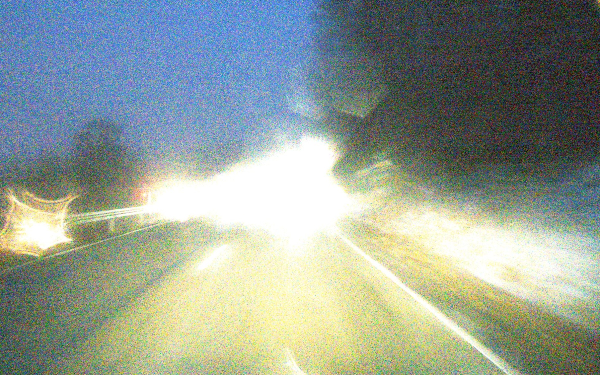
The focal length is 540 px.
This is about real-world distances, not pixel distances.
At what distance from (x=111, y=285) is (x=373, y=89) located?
2652 centimetres

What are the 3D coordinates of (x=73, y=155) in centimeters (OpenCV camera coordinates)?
(-2686, -358, 6405)

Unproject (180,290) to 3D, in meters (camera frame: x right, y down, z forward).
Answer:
(-1.81, 1.49, 8.22)

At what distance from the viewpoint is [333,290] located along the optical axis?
8.35 meters

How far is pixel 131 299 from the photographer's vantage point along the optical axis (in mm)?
7368

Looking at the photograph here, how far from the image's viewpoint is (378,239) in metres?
14.6

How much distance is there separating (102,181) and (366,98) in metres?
41.0

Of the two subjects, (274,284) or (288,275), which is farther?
(288,275)

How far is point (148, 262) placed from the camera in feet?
36.8

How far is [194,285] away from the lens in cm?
859

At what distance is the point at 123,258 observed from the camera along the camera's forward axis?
1178 cm

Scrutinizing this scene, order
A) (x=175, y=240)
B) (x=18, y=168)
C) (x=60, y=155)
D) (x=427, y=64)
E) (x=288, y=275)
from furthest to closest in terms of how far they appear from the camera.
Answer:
1. (x=60, y=155)
2. (x=18, y=168)
3. (x=427, y=64)
4. (x=175, y=240)
5. (x=288, y=275)

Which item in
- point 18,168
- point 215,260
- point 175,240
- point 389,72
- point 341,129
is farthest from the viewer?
point 341,129

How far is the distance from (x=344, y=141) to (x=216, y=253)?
40337 mm

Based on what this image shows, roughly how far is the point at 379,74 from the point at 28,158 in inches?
1038

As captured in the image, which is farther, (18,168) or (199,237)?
(18,168)

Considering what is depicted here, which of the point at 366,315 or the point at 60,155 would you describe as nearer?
the point at 366,315

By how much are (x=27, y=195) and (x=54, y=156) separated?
11.8 ft

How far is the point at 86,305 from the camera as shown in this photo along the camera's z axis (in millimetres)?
7089

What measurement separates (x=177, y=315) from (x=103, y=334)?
1004 millimetres

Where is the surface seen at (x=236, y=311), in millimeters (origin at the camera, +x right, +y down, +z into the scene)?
(-816, 1511, 6904)

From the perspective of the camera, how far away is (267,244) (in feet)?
48.4

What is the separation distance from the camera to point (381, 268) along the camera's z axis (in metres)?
10.6
